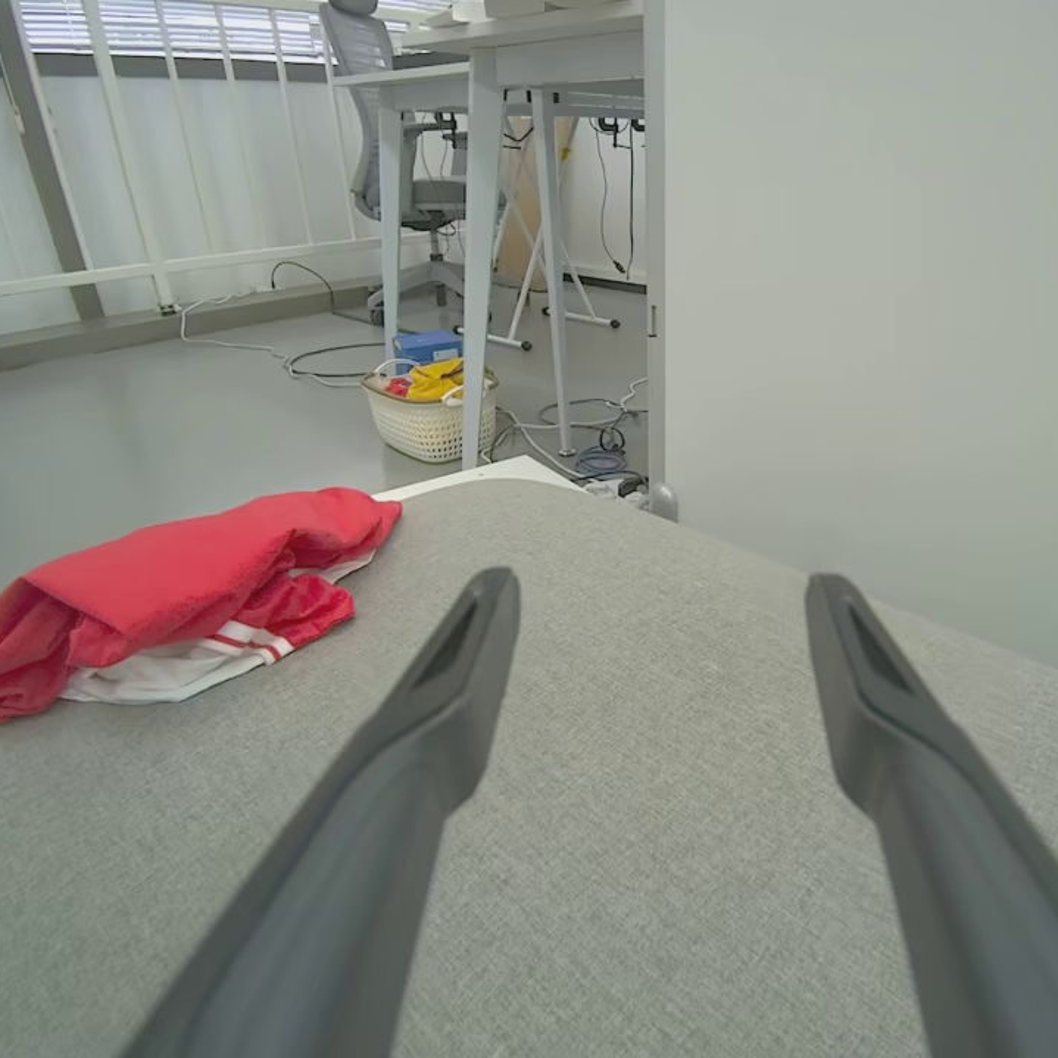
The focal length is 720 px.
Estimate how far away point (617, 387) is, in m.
2.060
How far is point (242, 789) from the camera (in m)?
0.321
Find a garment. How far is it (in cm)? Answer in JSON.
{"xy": [184, 604], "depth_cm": 34.8}
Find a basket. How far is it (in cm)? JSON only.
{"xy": [420, 427], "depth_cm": 154.5}
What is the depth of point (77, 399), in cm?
208.7
